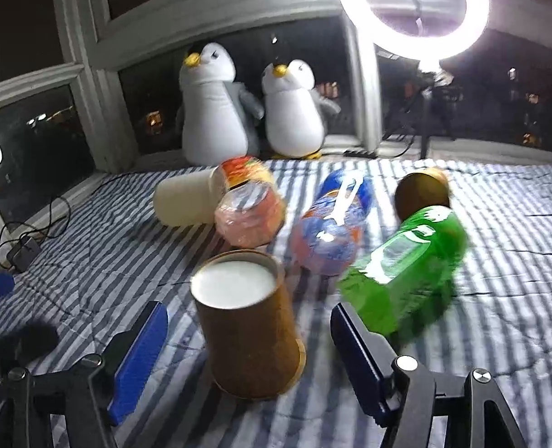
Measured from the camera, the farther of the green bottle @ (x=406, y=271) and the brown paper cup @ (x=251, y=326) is the green bottle.
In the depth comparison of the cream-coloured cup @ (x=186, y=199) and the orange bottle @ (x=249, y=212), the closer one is the orange bottle.
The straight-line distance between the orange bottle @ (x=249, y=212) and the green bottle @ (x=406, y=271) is 17.2 cm.
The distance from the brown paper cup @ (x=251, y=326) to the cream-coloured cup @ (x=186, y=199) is 24.8 cm.
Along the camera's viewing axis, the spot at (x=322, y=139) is 56.1 cm out.
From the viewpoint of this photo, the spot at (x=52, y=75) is 48.1 cm away.
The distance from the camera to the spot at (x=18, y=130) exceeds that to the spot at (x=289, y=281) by 19.4 cm.
